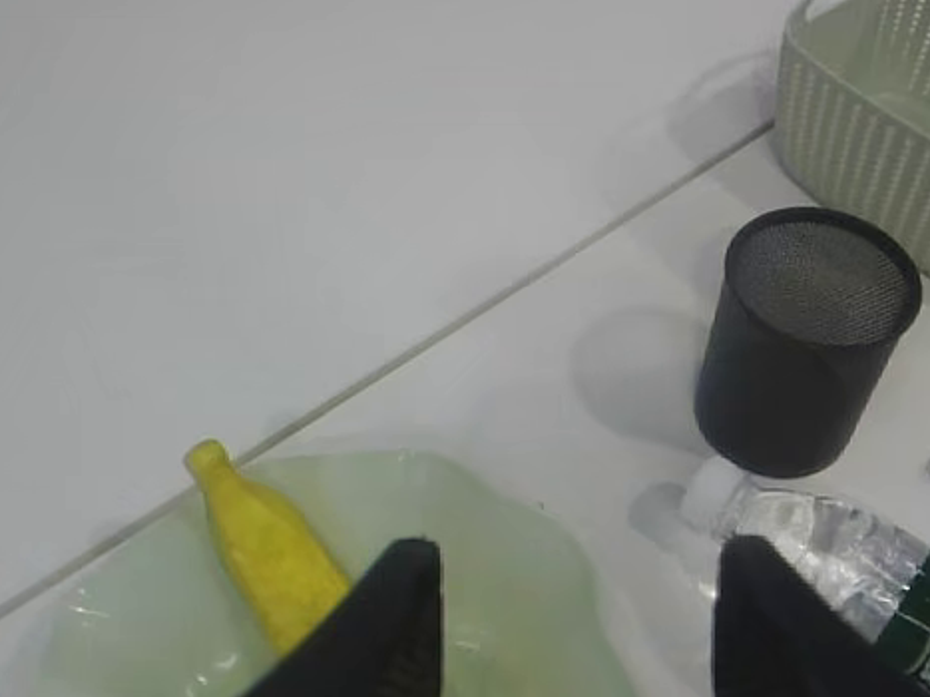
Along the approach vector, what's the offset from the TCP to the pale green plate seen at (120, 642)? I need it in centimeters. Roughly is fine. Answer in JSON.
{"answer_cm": 21}
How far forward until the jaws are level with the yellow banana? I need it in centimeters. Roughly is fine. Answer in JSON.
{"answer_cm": 23}
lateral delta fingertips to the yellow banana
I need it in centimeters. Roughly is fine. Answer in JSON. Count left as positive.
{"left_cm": 11}
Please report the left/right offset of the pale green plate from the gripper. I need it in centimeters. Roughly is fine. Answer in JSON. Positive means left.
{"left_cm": 17}
